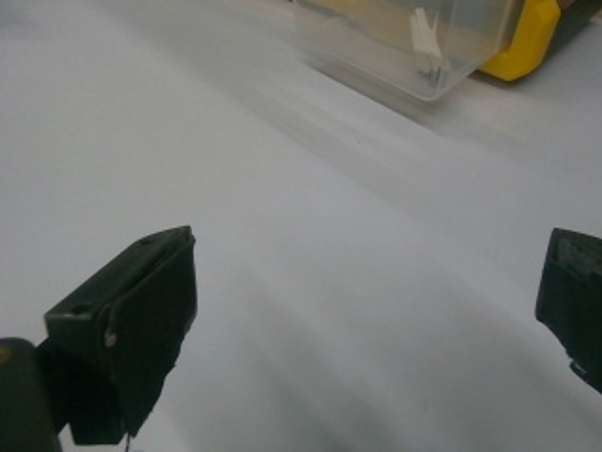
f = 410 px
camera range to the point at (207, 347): 16.7 cm
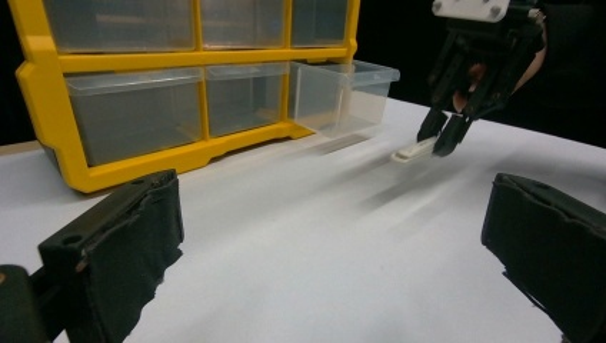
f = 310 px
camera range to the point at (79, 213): 25.6 cm
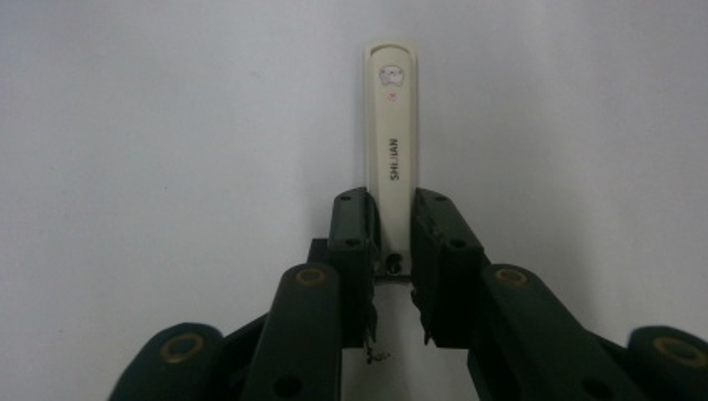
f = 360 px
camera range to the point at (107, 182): 10.5 cm
